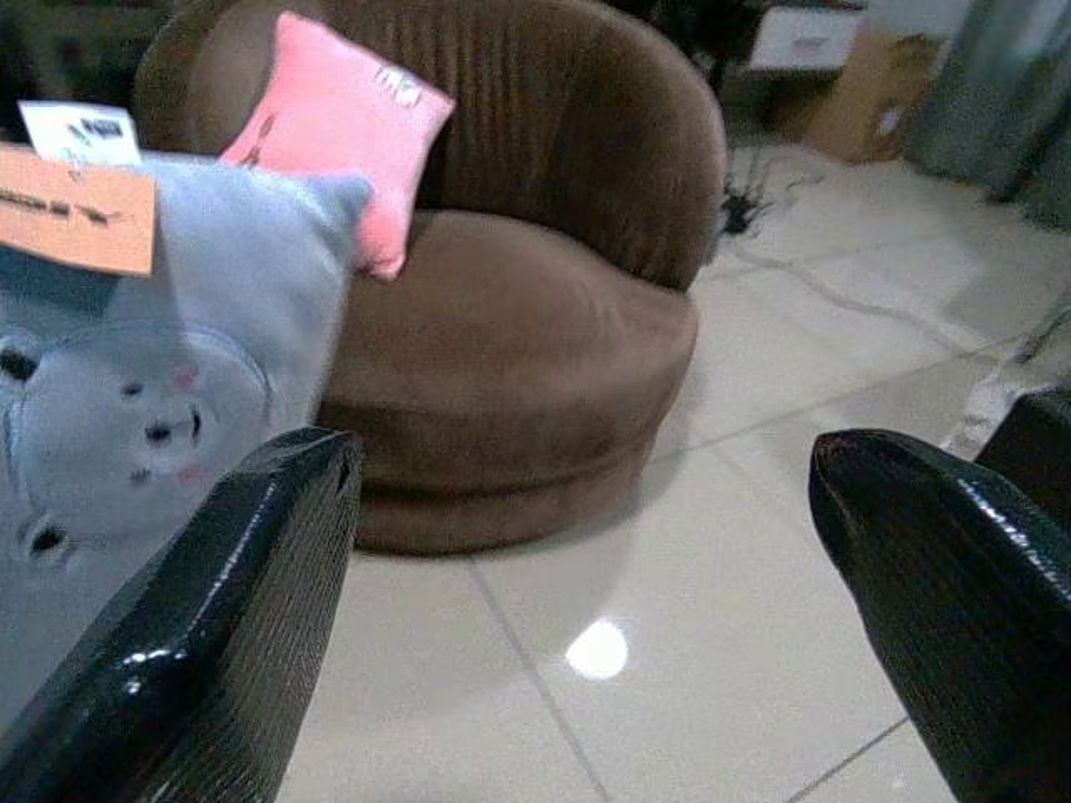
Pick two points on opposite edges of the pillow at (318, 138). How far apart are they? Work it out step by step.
Actual size ~ 22.4 cm
Edges: (253, 111), (418, 179)
Size in the image = sqrt((418 - 253)**2 + (179 - 111)**2) = 178 px
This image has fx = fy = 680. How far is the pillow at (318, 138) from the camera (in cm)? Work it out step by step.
Depth = focal length * actual size / size in the image = 680 * 22.4 / 178 = 85.6 cm
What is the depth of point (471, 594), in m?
0.94
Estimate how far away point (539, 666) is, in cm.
86.8
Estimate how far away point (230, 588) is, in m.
0.06
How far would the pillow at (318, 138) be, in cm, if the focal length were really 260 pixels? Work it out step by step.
Depth = focal length * actual size / size in the image = 260 * 22.4 / 178 = 32.7 cm
